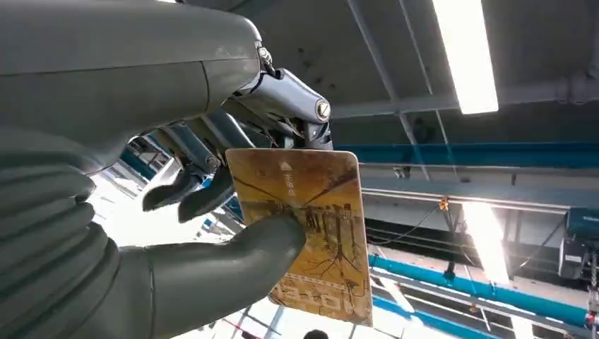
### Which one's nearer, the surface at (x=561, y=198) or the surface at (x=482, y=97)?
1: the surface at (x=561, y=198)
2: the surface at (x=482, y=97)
2

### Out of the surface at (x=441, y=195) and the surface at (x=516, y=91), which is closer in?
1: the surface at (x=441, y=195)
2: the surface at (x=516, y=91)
2

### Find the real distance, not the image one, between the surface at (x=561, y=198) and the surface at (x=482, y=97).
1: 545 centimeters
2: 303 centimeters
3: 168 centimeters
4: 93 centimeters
4

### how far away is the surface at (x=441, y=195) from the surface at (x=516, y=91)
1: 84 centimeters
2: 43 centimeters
1

